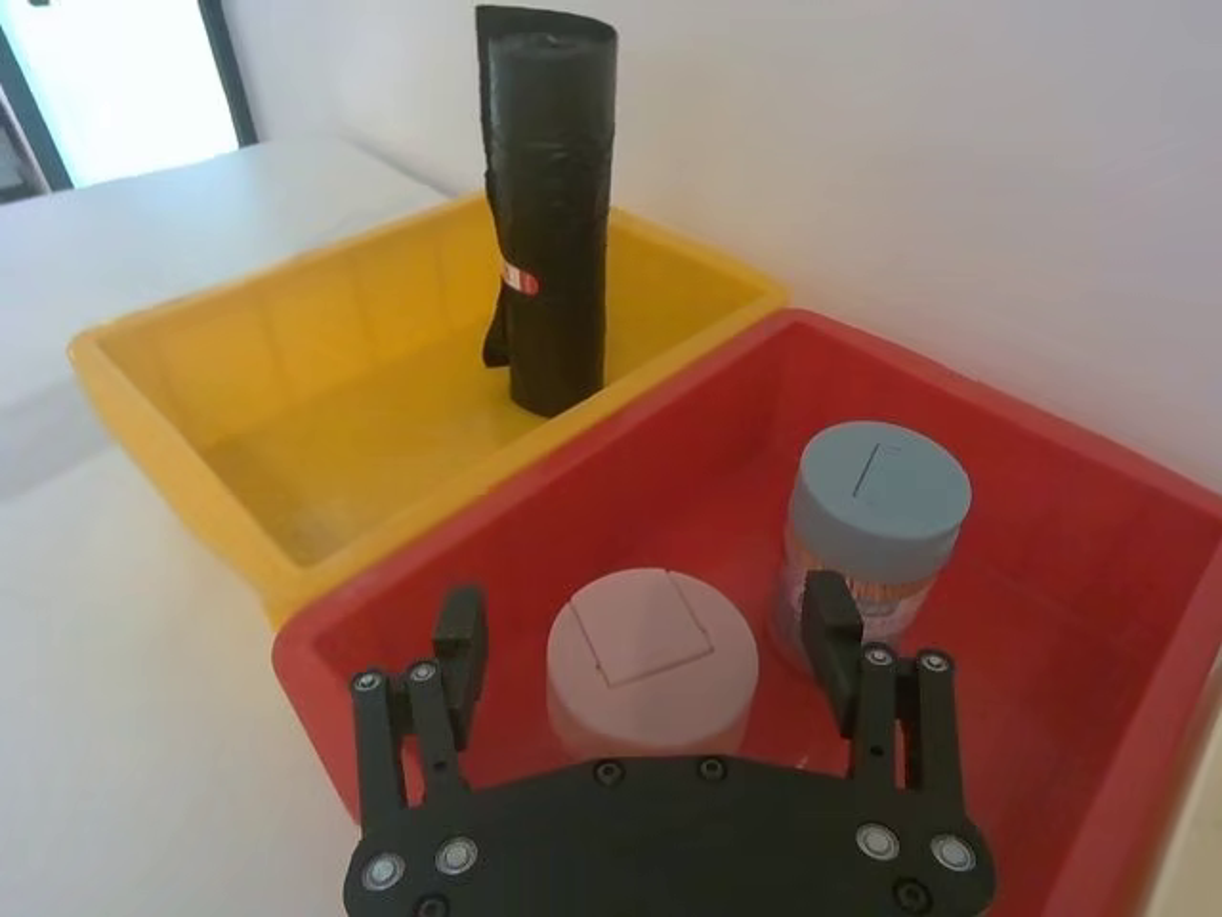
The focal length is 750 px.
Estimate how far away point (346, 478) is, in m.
0.330
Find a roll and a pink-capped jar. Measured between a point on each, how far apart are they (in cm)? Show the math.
Roll: pixel (550, 213), depth ≈ 28.7 cm
Pink-capped jar: pixel (650, 661), depth ≈ 17.0 cm
Difference across the image ≈ 14.4 cm
Depth difference = 28.7 − 17.0 = 11.7 cm
Straight-line distance = √(difference across the image² + depth difference²) = √(14.4² + 11.7²) = 18.6 cm
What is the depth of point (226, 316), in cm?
31.8
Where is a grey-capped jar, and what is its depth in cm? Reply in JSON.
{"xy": [877, 518], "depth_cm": 20.4}
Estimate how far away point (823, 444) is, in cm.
22.6
